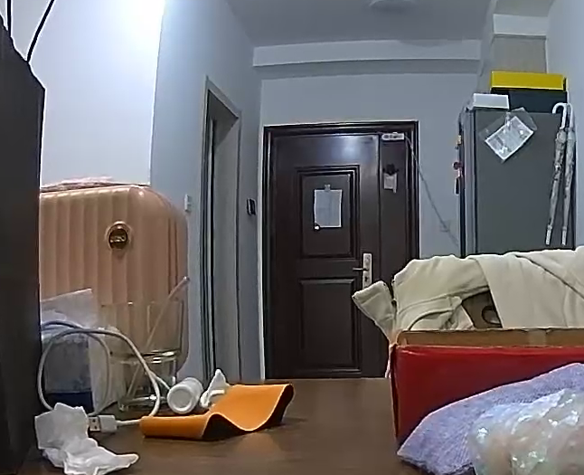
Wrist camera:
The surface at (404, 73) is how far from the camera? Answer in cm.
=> ~508.8 centimetres
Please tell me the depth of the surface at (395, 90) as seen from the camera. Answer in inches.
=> ~200.8 inches
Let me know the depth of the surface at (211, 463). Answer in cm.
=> ~42.8 centimetres
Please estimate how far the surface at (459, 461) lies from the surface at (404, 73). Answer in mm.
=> ~5012 millimetres
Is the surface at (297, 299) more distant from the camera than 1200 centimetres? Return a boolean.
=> false
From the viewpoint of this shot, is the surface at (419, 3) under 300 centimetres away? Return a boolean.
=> false
